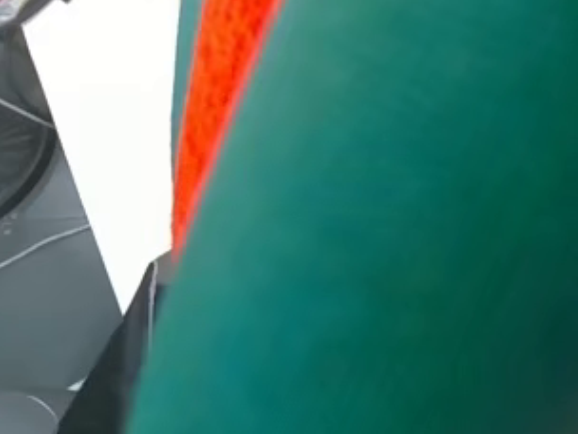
How far back from the lens is pixel <508, 25>? No need to be exact. Don't use digits. -> Five centimetres
Of the two, pixel <124, 113> and pixel <394, 27>, which is closest to the camera? -> Pixel <394, 27>
Estimate the distance between the camera and pixel <362, 130>. No need to be exact. Don't use digits. -> Five centimetres
What's the straight distance from pixel <158, 356> over to pixel <508, 25>? No need to be exact. Don't use digits. -> Four centimetres
How far does the camera sit from pixel <158, 356>? No need to be exact. Don't use digits. -> Six centimetres
What's the depth of pixel <92, 94> in this frame? No need to be exact. Don't use digits. -> Forty-three centimetres
For this image, determine the depth of pixel <101, 151>. No need to be exact. Don't use digits. -> Forty centimetres
